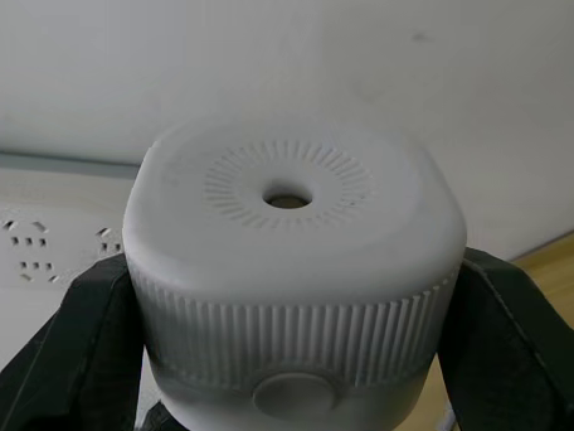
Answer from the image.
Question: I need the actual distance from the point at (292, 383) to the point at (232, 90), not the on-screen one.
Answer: The point at (292, 383) and the point at (232, 90) are 0.156 m apart.

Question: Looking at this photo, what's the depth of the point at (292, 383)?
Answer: Looking through the camera, the point at (292, 383) is about 0.078 m away.

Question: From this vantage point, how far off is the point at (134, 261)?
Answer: From the lens, the point at (134, 261) is about 0.074 m away.

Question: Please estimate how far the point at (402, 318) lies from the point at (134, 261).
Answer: In the real scene, the point at (402, 318) and the point at (134, 261) are separated by 0.041 m, point to point.

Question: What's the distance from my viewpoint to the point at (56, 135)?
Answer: From where the picture was taken, the point at (56, 135) is about 0.224 m away.

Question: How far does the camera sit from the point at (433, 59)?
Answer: In camera coordinates, the point at (433, 59) has a depth of 0.204 m.

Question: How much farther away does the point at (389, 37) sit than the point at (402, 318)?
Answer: The depth gap between the point at (402, 318) and the farther point at (389, 37) is 0.120 m.

